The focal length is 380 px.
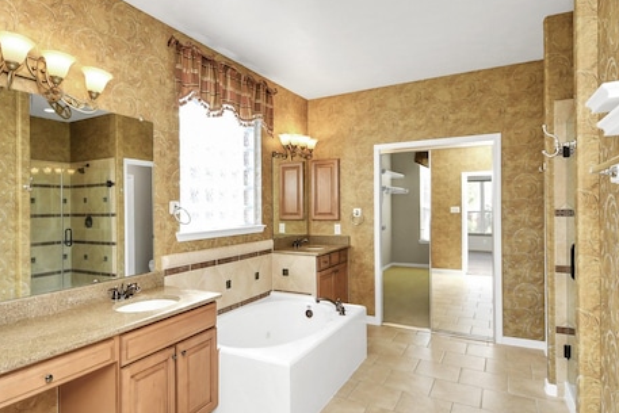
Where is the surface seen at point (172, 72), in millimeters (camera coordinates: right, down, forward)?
(-1035, -1007, 2726)

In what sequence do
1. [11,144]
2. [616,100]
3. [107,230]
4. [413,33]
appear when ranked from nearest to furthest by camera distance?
[616,100]
[11,144]
[107,230]
[413,33]

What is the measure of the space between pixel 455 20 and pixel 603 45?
4.82ft

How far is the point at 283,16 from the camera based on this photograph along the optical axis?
2726mm

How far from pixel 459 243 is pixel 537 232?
7.18 ft

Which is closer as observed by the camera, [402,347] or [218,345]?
[218,345]

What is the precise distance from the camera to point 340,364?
2.94 meters

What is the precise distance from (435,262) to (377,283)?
2.09 metres

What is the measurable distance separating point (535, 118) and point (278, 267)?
288 cm

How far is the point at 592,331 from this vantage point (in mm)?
1827

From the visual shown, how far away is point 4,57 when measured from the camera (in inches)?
65.5

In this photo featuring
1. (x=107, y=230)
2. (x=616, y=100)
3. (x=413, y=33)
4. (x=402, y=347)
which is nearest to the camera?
(x=616, y=100)

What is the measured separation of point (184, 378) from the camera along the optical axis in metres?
2.11

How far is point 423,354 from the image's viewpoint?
3.66 meters

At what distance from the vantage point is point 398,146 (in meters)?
4.37

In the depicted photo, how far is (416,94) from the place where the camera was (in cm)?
430

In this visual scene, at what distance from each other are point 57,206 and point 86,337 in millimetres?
834

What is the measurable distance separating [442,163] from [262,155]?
8.58 ft

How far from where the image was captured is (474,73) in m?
4.08

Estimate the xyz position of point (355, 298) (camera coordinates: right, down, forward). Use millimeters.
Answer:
(518, 1092, 4585)

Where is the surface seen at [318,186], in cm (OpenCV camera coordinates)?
(9, -25, 466)

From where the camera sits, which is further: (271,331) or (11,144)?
(271,331)
